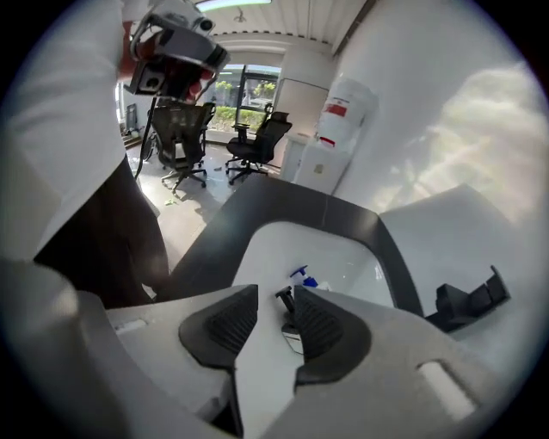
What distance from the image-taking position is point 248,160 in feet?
5.76

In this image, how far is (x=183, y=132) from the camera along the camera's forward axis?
1027 mm

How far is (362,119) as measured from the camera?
60.4 cm

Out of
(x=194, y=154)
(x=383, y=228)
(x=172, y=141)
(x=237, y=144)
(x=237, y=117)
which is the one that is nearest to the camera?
(x=383, y=228)

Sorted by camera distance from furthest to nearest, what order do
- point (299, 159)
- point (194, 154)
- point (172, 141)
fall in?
point (299, 159)
point (194, 154)
point (172, 141)

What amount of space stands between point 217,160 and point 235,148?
85.3cm

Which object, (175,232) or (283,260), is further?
(175,232)

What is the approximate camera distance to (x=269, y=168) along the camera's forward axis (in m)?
2.53

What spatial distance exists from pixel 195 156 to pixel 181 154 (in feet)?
0.58

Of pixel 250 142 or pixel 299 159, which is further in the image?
pixel 250 142

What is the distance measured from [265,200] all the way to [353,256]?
0.26 meters

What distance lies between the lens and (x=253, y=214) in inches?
10.58

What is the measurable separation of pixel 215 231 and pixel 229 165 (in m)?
2.38

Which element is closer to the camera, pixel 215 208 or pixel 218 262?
pixel 218 262

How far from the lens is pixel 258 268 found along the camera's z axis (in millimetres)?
211

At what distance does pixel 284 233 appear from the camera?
272mm

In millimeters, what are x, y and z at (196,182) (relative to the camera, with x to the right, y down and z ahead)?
(-1138, -535, 1692)

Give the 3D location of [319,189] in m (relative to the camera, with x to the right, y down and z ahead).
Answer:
(0.329, -0.217, 0.902)

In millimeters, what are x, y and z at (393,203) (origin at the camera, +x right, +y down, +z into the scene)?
(412, -55, 352)

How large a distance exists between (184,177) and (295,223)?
1894 mm

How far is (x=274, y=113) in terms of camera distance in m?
1.69

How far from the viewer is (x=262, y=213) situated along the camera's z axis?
0.916 ft

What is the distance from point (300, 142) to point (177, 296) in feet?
5.47
